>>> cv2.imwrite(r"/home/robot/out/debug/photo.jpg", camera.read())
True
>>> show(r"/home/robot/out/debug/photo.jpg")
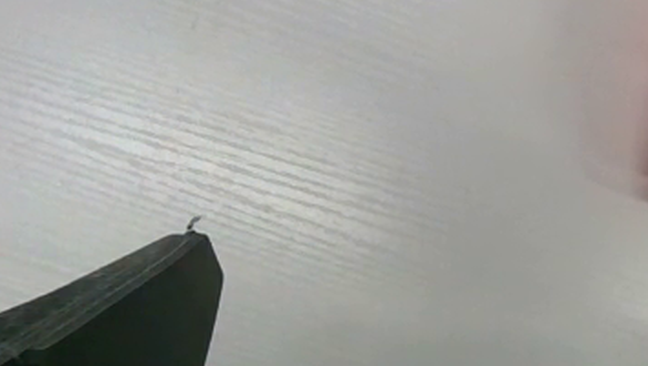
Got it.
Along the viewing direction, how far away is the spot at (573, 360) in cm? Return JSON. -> {"estimate_cm": 31.5}
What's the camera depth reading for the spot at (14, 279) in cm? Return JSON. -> {"estimate_cm": 29.1}
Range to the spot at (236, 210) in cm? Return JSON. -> {"estimate_cm": 30.4}
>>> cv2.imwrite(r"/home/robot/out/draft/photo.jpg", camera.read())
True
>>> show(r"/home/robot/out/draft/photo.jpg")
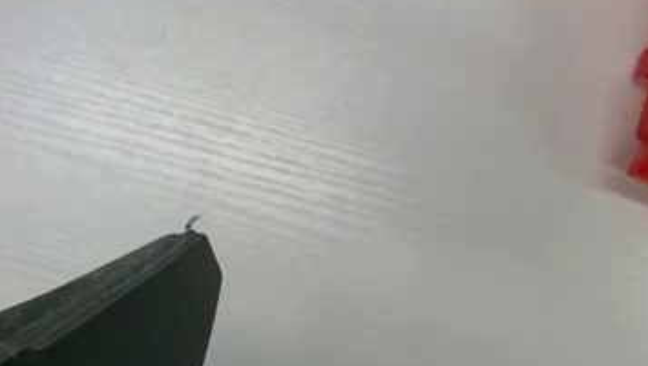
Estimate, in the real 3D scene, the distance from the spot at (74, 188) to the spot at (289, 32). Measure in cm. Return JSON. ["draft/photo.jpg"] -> {"estimate_cm": 10.0}
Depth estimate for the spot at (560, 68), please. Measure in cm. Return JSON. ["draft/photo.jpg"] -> {"estimate_cm": 33.9}
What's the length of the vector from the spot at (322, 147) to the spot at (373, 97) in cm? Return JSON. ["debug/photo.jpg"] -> {"estimate_cm": 2.9}
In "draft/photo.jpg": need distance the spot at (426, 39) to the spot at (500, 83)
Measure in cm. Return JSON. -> {"estimate_cm": 3.8}
